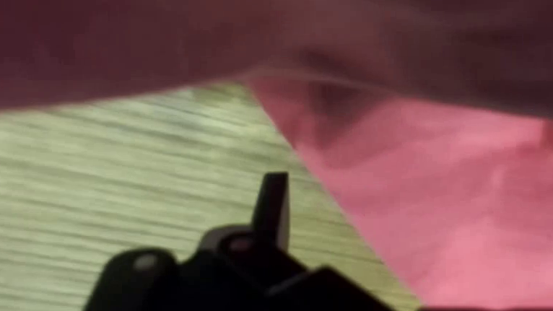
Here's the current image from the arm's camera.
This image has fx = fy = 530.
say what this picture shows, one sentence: A blurry close-up of pink fabric on a pale, streaky surface, with darker reddish fabric across the top and a black gripper at the bottom.
If I'm looking through this camera, how far away is the point at column 493, row 189? Report lengths in centimetres. Return JSON. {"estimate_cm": 18.8}
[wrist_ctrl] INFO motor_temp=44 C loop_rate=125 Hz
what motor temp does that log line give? The log line gives a motor temp of 44 C.
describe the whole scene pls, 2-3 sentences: Pink cloth covers the right side of a pale yellowish-green surface with wood-like streaks. A dark, shadowed reddish cloth hangs across the top of the view. The black end of a gripper pokes in from the bottom, and the image is fairly blurry.
How far would I have to move to get from point column 118, row 50 to point column 103, row 5 in a straight line? Report lengths in centimetres. Return JSON. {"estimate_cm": 1.4}
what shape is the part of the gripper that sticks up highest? narrow upright prong
How far apart are point column 141, row 260 and the point at column 493, row 189 in real space, point to point? Report lengths in centimetres. Return JSON. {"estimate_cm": 13.2}
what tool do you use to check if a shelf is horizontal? a spirit level
